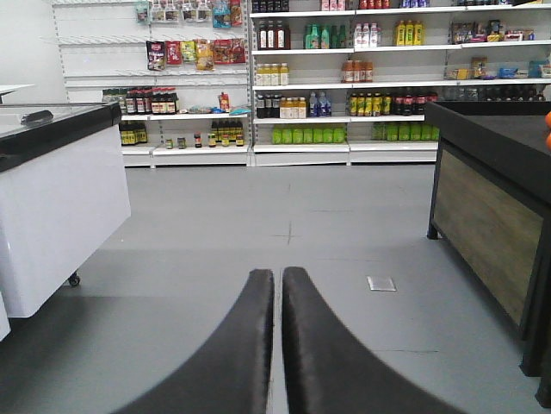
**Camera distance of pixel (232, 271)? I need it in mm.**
2111 mm

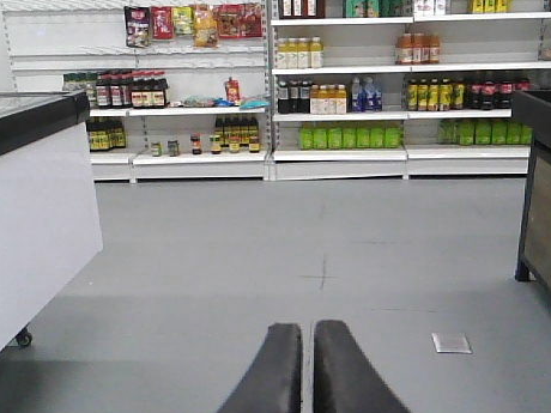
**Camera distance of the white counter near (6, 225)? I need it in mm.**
1416 mm

